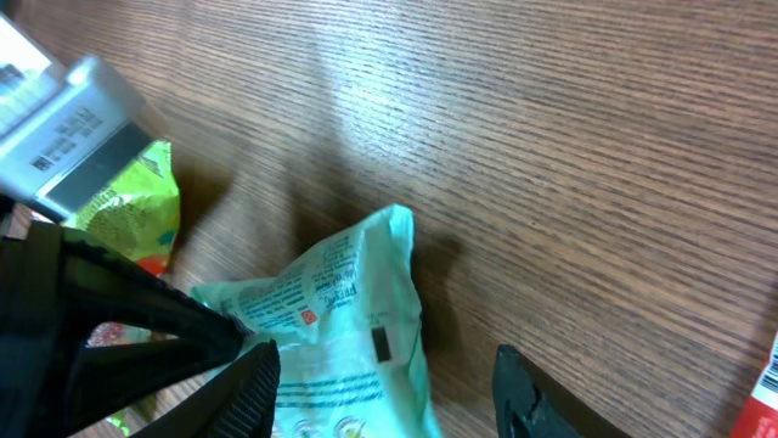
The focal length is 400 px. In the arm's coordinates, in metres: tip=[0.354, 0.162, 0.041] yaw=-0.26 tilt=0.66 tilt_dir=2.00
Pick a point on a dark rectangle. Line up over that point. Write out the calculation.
Dark rectangle: at (379, 332)
Where the gripper would land: (453, 322)
Offset right in the picture: about -0.017 m
Offset up in the picture: about -0.001 m
Picture right, in the arm's axes = (cos(yaw), sin(yaw)) = (cos(-0.26), sin(-0.26)) = (0.966, -0.257)
Picture up, in the arm's axes = (-sin(yaw), cos(yaw)) = (0.257, 0.966)
Move = offset right * picture right + offset up * picture up = -0.017 * (0.966, -0.257) + (-0.001) * (0.257, 0.966) = (-0.017, 0.003) m
Goal = tip + move = (0.354, 0.162) + (-0.017, 0.003) = (0.337, 0.165) m
Length of the move = sqrt((-0.017)^2 + 0.003^2) = 0.017 m
Lined up before moving (within 0.02 m)? 0.017 < 0.02, so yes
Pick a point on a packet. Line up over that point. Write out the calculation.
Packet: at (336, 309)
Where the gripper would land: (453, 322)
Offset right in the picture: about -0.034 m
Offset up in the picture: about 0.006 m
Picture right, in the arm's axes = (cos(yaw), sin(yaw)) = (cos(-0.26), sin(-0.26)) = (0.966, -0.257)
Picture up, in the arm's axes = (-sin(yaw), cos(yaw)) = (0.257, 0.966)
Move = offset right * picture right + offset up * picture up = -0.034 * (0.966, -0.257) + 0.006 * (0.257, 0.966) = (-0.031, 0.015) m
Goal = tip + move = (0.354, 0.162) + (-0.031, 0.015) = (0.323, 0.177) m
Length of the move = sqrt((-0.031)^2 + 0.015^2) = 0.034 m
Lined up before moving (within 0.02 m)? 0.034 >= 0.02, so no
